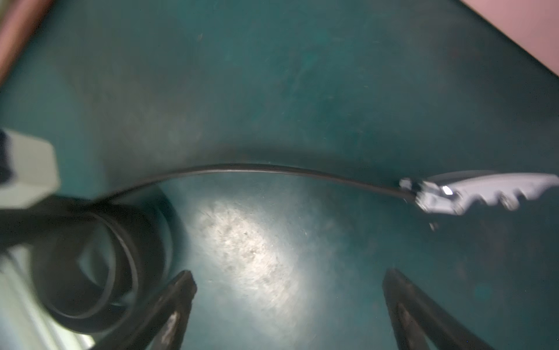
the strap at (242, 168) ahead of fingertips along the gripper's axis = 0.124m.
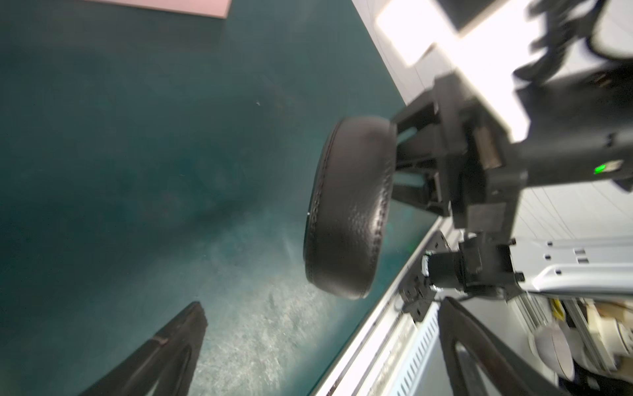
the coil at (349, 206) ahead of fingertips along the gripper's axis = 0.032m.
